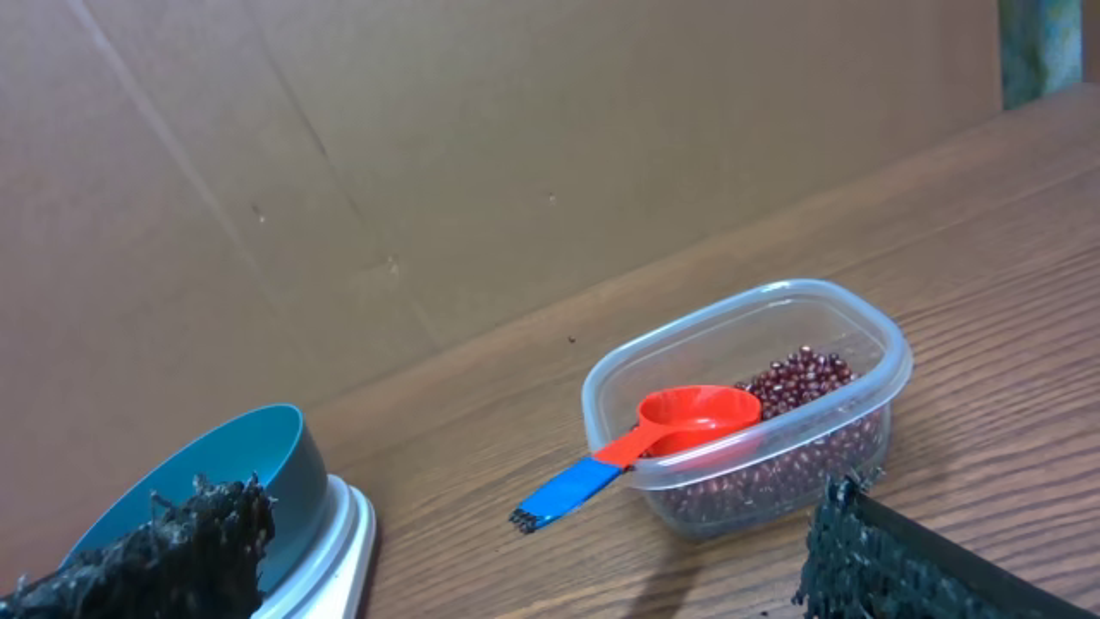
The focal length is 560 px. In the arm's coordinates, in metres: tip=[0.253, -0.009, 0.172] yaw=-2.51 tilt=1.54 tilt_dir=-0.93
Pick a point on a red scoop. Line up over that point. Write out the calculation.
Red scoop: pixel (705, 403)
Spot straight below the gripper: below the image
Offset right in the image ≈ 0.036 m
Offset up in the image ≈ 0.191 m
Image right, in the arm's axes = (cos(yaw), sin(yaw)) = (cos(-2.51), sin(-2.51)) = (-0.807, -0.590)
Image up, in the arm's axes = (-sin(yaw), cos(yaw)) = (0.590, -0.807)
Move = offset right * image right + offset up * image up = 0.036 * (-0.807, -0.590) + 0.191 * (0.590, -0.807) = (0.084, -0.175) m
New position = tip + move = (0.253, -0.009) + (0.084, -0.175) = (0.337, -0.184) m
Distance to move = sqrt(0.084^2 + (-0.175)^2) = 0.194 m
Already lined up (within 0.02 m)? 0.194 >= 0.02, so no
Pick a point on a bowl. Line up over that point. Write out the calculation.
Bowl: pixel (262, 444)
Spot straight below the gripper: below the image
Offset right in the image ≈ -0.291 m
Offset up in the image ≈ 0.268 m
Image right, in the arm's axes = (cos(yaw), sin(yaw)) = (cos(-2.51), sin(-2.51)) = (-0.807, -0.590)
Image up, in the arm's axes = (-sin(yaw), cos(yaw)) = (0.590, -0.807)
Move = offset right * image right + offset up * image up = -0.291 * (-0.807, -0.590) + 0.268 * (0.590, -0.807) = (0.393, -0.045) m
New position = tip + move = (0.253, -0.009) + (0.393, -0.045) = (0.646, -0.054) m
Distance to move = sqrt(0.393^2 + (-0.045)^2) = 0.396 m
Already lined up (within 0.02 m)? 0.396 >= 0.02, so no
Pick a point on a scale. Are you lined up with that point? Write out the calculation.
Scale: pixel (318, 592)
Spot straight below the gripper: below the image
Offset right in the image ≈ -0.225 m
Offset up in the image ≈ 0.157 m
Image right, in the arm's axes = (cos(yaw), sin(yaw)) = (cos(-2.51), sin(-2.51)) = (-0.807, -0.590)
Image up, in the arm's axes = (-sin(yaw), cos(yaw)) = (0.590, -0.807)
Move = offset right * image right + offset up * image up = -0.225 * (-0.807, -0.590) + 0.157 * (0.590, -0.807) = (0.274, 0.006) m
New position = tip + move = (0.253, -0.009) + (0.274, 0.006) = (0.527, -0.003) m
Distance to move = sqrt(0.274^2 + 0.006^2) = 0.274 m
Lined up (within 0.02 m)? 0.274 >= 0.02, so no
